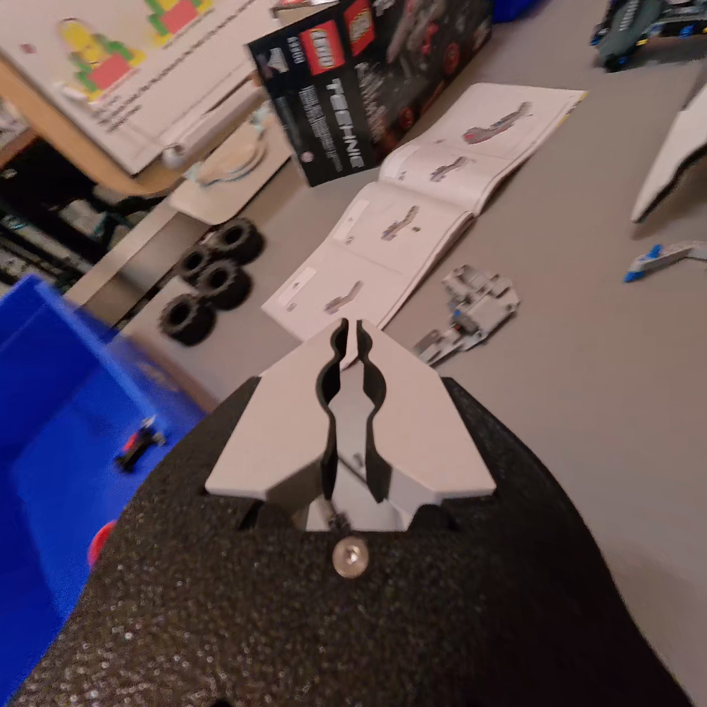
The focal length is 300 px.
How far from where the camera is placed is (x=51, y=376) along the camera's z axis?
1.078 feet

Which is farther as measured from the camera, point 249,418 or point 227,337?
point 227,337

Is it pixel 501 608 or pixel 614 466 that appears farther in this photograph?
pixel 614 466

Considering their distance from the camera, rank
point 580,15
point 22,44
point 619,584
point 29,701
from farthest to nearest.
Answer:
point 580,15 → point 22,44 → point 619,584 → point 29,701

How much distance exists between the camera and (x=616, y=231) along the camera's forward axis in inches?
9.30

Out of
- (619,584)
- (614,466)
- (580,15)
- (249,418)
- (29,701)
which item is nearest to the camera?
(29,701)

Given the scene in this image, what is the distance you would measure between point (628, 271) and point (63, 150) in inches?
19.23

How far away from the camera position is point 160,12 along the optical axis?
0.905ft

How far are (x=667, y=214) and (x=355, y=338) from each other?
0.283 metres

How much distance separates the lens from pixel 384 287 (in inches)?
10.94

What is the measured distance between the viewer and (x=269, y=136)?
18.36 inches

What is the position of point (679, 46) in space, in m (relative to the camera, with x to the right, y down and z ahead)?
(0.325, -0.306, 0.296)

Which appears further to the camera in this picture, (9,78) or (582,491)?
(9,78)

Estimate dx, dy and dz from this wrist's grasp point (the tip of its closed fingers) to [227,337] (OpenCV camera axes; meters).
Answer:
(-0.135, -0.002, 0.164)

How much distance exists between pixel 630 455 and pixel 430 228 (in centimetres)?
22.5

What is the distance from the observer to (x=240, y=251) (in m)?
0.342

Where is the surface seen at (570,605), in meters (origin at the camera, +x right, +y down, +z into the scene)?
(0.033, 0.038, 0.045)

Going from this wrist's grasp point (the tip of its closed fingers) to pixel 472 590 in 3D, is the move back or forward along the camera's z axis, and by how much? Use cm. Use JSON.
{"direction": "back", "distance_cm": 10.6}

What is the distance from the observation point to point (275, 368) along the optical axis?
0.332ft

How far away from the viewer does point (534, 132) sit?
306 millimetres

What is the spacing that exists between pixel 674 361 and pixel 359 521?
230 mm

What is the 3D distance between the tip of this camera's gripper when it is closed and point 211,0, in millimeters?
385

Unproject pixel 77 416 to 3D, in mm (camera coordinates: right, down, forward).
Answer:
(-306, 70, 330)

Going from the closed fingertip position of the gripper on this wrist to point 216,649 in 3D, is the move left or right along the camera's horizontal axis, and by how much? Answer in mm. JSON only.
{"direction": "left", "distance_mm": 19}

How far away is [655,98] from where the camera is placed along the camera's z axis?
27.8cm

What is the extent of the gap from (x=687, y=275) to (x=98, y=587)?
0.331 metres

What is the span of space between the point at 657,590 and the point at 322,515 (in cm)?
18.6
